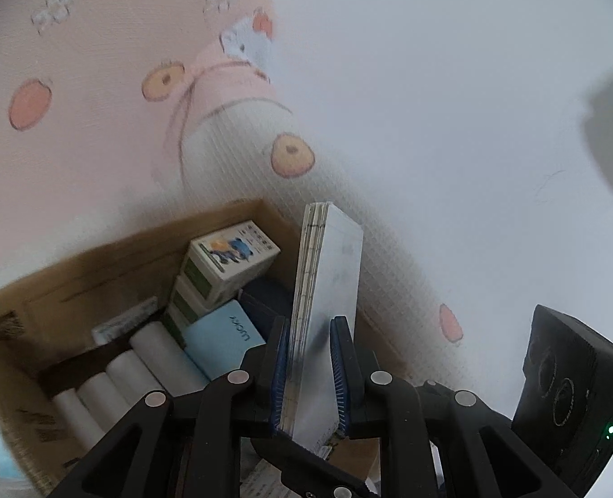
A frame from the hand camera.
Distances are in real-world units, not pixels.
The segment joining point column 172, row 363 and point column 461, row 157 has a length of 42 centimeters.
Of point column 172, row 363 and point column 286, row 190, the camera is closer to point column 172, row 363.
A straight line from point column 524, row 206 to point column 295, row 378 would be 38 centimeters long.
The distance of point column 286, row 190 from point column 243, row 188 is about 6 centimeters.
